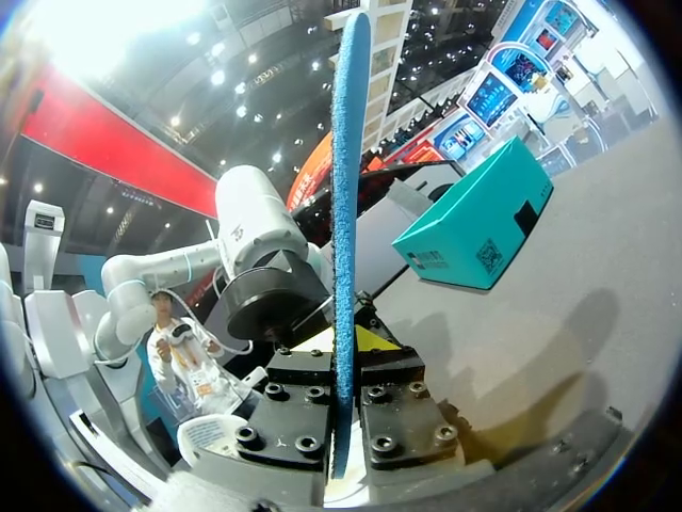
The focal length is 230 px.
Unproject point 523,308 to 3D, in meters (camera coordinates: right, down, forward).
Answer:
(0.211, 0.075, 0.200)

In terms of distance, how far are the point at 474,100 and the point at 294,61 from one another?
5.22m

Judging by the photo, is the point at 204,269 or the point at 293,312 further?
the point at 204,269

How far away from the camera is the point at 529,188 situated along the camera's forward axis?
0.32 m

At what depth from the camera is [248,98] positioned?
4484 millimetres

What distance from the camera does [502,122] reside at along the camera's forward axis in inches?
179.78

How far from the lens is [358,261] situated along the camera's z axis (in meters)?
2.61

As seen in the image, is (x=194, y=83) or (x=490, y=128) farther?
(x=490, y=128)

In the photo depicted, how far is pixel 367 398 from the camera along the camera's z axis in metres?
0.06

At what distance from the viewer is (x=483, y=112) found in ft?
16.31

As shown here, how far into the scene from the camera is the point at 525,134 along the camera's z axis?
3943 mm

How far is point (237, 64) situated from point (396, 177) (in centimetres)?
476.7

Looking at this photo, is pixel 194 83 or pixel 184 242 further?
pixel 184 242

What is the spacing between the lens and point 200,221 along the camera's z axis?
5591 millimetres

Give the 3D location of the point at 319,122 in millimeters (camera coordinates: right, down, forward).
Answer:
(-837, -3871, 6325)

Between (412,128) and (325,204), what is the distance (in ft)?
19.88

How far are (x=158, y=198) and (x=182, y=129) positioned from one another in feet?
6.20
